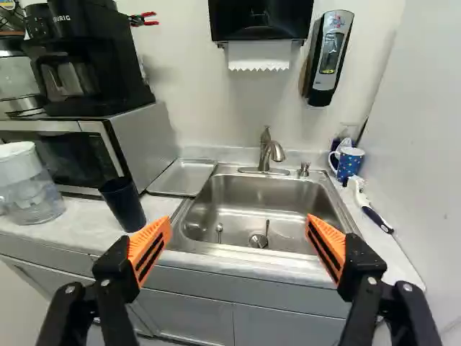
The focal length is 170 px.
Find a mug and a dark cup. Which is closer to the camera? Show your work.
Mug: pixel (351, 156), depth ≈ 70.0 cm
Dark cup: pixel (119, 191), depth ≈ 46.2 cm
Depths: 46.2 < 70.0
Answer: dark cup
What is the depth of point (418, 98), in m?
0.47
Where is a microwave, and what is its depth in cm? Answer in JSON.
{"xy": [85, 151], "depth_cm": 55.4}
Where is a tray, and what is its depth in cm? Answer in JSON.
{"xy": [184, 178], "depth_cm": 81.2}
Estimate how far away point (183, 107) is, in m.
0.85
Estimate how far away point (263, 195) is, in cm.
86.5
